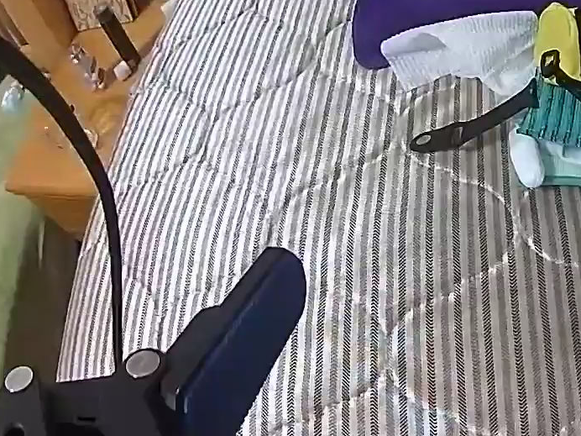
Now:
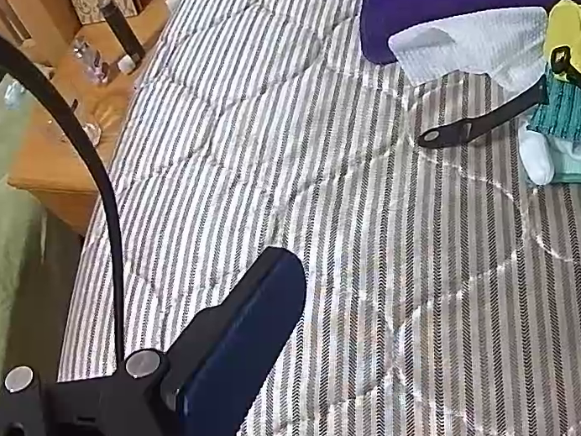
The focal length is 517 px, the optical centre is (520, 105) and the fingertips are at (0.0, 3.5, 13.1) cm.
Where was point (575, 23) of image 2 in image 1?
[564, 27]
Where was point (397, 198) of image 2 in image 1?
[390, 202]
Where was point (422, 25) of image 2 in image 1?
[414, 30]
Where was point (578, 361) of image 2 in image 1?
[569, 363]
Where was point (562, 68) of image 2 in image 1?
[552, 72]
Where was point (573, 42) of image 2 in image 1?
[563, 46]
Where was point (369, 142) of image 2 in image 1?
[362, 146]
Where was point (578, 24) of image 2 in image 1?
[567, 28]
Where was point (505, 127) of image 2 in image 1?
[496, 131]
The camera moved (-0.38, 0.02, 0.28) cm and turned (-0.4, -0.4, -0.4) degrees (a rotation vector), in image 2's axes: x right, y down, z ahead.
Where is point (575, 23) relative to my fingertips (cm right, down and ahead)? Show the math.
Same point in image 1: (564, 27)
Lens distortion: small
Corrected for the turn = (564, 27) rotated by (0.4, 0.4, 0.4) degrees = (568, 24)
Shift in x = 568 − 575 = -7 px, too small to triangulate
Depth by eye ≈ 30.4 cm
Right of the camera = (x − centre x) × depth / focal length = (575 − 520) × 30.4 / 517 = 3.2 cm
Down from the camera = (y − centre y) × depth / focal length = (23 − 105) × 30.4 / 517 = -4.8 cm
From the fingertips = (right, down, depth) − fingertips = (3.2, -4.8, 30.4) − (0.0, 3.5, 13.1) = (3.2, -8.3, 17.3) cm
Between the fingers? no
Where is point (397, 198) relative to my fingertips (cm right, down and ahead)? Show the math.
Same point in image 1: (390, 202)
Lens distortion: small
Corrected for the turn = (390, 202) rotated by (0.4, 0.4, 0.4) degrees = (393, 197)
Shift in x = 393 − 397 = -4 px, too small to triangulate
Depth by eye ≈ 31.0 cm
Right of the camera ≈ -7.6 cm
Down from the camera ≈ 5.8 cm
From the fingertips = (right, down, depth) − fingertips = (-7.6, 5.8, 31.0) − (0.0, 3.5, 13.1) = (-7.6, 2.3, 17.9) cm
Between the fingers? no
